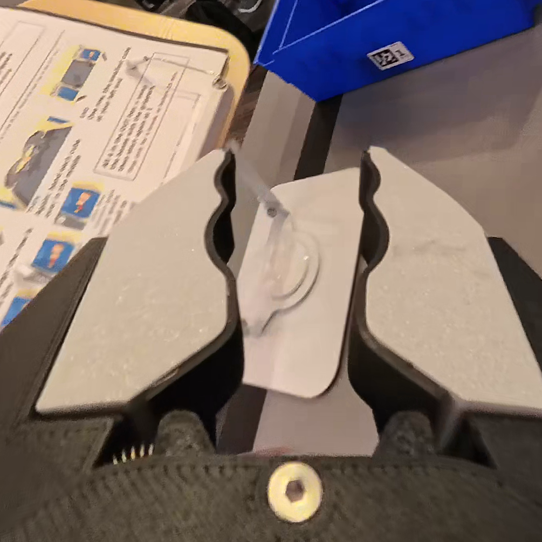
**what is distance of the spot at (20,28) to the camera
a. 0.081 m
b. 0.038 m
c. 0.373 m
d. 0.174 m**
c

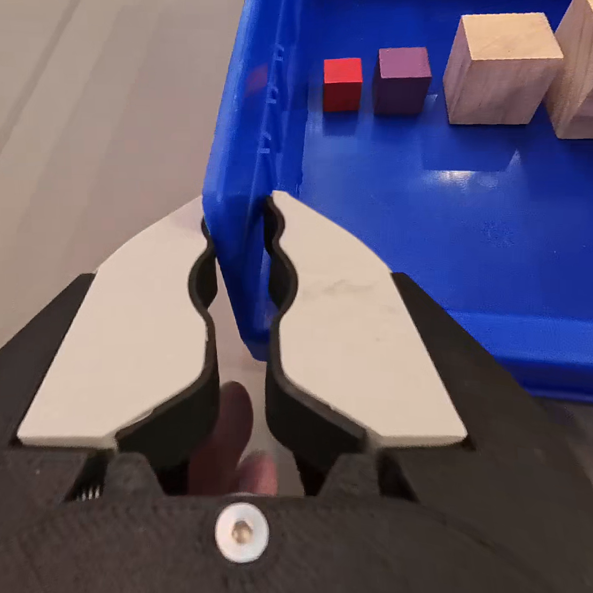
**what is distance of the spot at (461,182) to the camera
a. 0.218 m
b. 0.148 m**
a

